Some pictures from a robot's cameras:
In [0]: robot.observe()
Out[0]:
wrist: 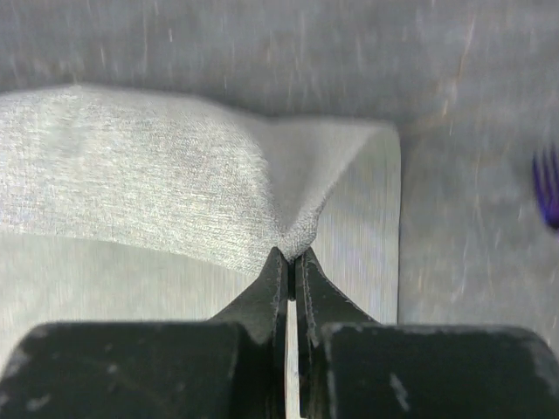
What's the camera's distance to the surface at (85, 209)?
23.6 centimetres

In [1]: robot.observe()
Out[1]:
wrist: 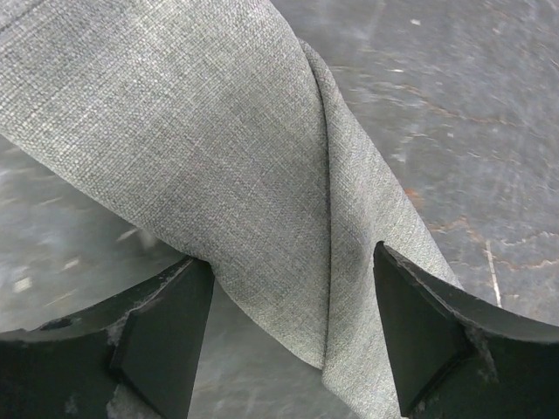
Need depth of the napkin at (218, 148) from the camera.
13.6 centimetres

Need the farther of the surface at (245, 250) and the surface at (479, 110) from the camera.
the surface at (479, 110)

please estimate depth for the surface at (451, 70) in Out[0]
24.9 centimetres

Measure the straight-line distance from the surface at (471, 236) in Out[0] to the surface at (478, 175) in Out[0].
4.1 centimetres

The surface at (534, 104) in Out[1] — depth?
23.7 centimetres

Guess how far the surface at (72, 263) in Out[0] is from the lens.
34.0 centimetres

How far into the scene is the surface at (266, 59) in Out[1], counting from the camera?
13.7 centimetres

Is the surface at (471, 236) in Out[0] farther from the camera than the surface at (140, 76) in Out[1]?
yes

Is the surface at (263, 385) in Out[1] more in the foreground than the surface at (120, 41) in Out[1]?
no

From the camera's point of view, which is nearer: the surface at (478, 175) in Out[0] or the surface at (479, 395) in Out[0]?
the surface at (479, 395) in Out[0]

